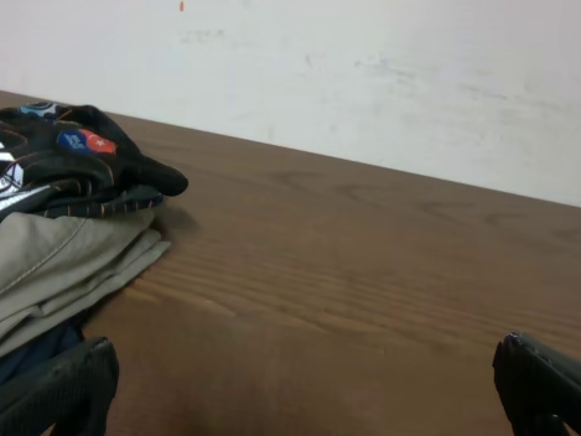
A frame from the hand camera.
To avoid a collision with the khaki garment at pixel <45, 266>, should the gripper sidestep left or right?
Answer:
right
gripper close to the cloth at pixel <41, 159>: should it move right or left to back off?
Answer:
right
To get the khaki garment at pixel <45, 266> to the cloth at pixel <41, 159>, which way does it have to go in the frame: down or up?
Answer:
up
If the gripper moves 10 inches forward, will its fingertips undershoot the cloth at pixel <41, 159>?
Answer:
No
